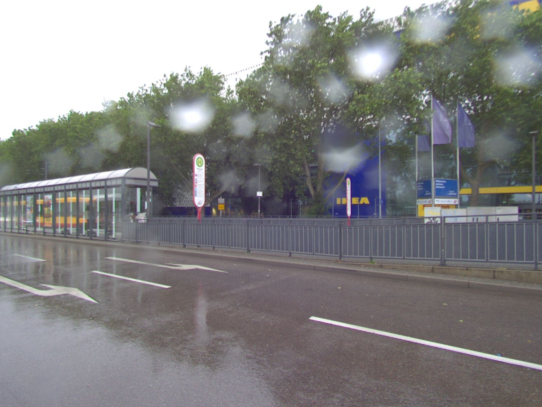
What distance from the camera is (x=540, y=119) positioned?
1105 inches

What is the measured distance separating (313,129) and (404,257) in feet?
77.5

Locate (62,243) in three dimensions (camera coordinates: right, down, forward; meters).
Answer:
(-9.84, 1.83, 15.91)

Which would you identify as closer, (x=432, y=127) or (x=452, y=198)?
(x=452, y=198)

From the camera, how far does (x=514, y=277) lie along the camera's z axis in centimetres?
647

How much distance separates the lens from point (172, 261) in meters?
10.1

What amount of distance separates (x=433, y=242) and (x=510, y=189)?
159 ft

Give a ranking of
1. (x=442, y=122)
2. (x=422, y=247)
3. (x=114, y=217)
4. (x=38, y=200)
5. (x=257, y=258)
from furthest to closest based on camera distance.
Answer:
1. (x=442, y=122)
2. (x=38, y=200)
3. (x=114, y=217)
4. (x=257, y=258)
5. (x=422, y=247)

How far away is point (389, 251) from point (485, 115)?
95.6 feet

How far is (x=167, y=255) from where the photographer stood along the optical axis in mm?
11026

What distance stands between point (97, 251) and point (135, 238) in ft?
5.06

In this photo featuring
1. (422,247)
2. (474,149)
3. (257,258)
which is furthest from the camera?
(474,149)

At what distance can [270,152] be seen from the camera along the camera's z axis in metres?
32.6

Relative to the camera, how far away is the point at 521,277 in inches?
251

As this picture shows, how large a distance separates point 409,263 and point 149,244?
937 cm

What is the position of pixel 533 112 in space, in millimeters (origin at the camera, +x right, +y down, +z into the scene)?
(20402, -6926, 29357)

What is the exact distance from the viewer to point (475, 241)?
695cm

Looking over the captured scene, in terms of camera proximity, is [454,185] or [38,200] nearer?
[38,200]

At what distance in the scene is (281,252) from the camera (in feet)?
31.1

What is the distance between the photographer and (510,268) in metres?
6.55

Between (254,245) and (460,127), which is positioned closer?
(254,245)

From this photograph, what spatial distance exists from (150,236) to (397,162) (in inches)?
1245

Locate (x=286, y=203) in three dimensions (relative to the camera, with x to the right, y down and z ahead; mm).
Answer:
(2837, 31, 68380)
